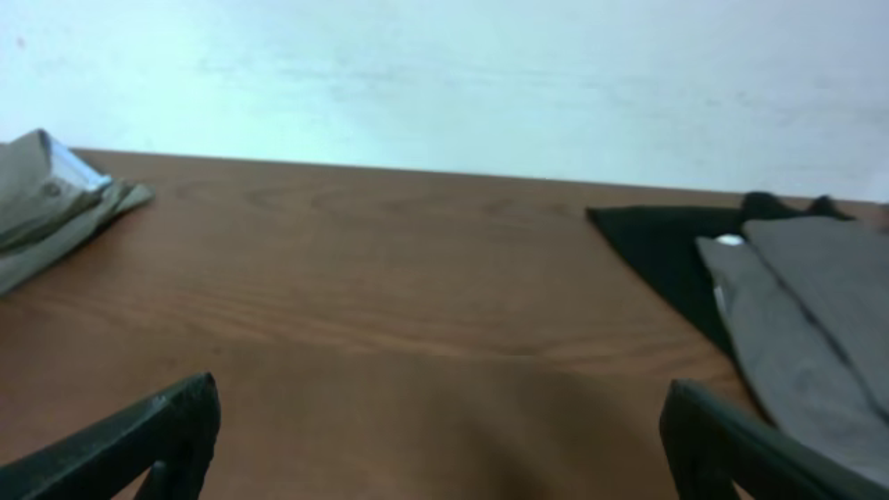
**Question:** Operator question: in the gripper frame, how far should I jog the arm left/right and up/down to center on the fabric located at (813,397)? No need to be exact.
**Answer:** Right: 29cm, down: 18cm.

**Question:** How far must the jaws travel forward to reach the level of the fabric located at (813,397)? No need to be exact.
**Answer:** Approx. 20cm.

